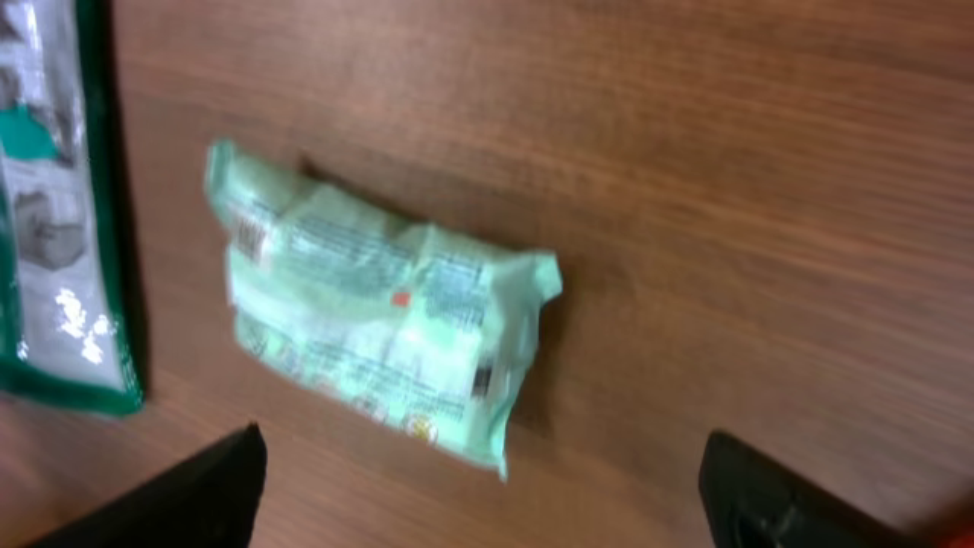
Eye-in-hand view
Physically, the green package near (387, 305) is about 11 centimeters in length.
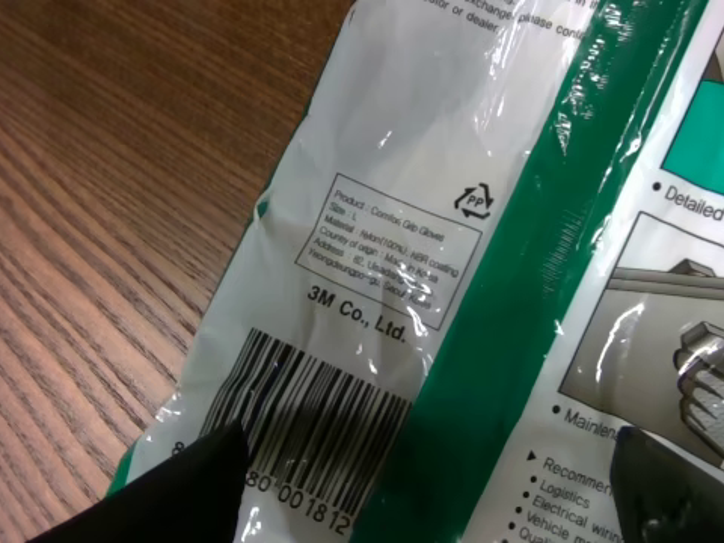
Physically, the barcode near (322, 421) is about 4 centimeters in length.
